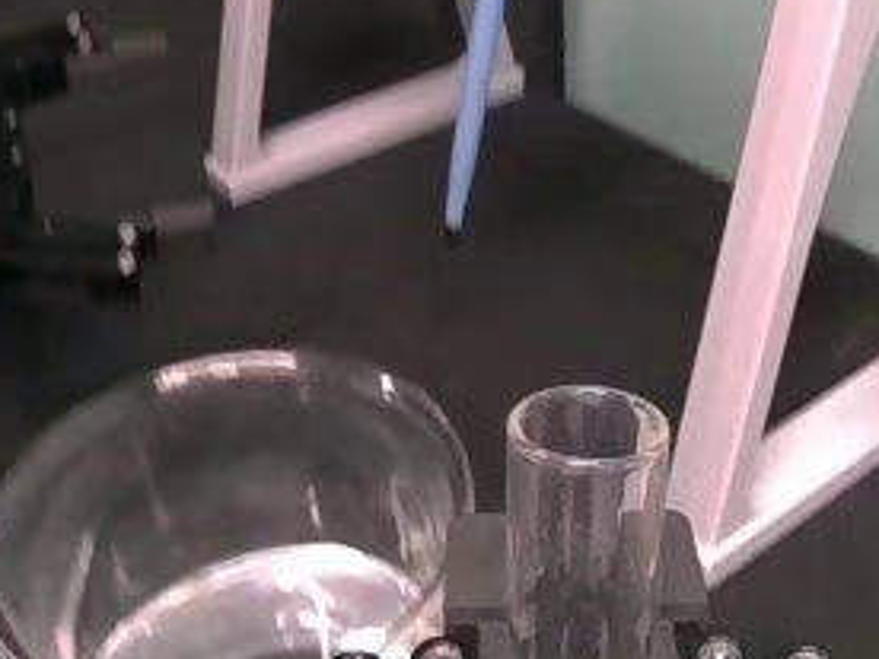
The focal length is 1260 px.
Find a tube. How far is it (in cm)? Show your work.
Pixel: (584, 501)
Endpoints: (511, 595), (654, 595)
Size in pixels = 654 - 511 = 143 px
Actual size ≈ 1.6 cm
Distance from the camera = focal length × actual size / size in pixels = 1260 × 1.6 / 143 = 14.1 cm
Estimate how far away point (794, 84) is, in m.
0.310
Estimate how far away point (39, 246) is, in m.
0.370
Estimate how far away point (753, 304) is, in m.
0.334
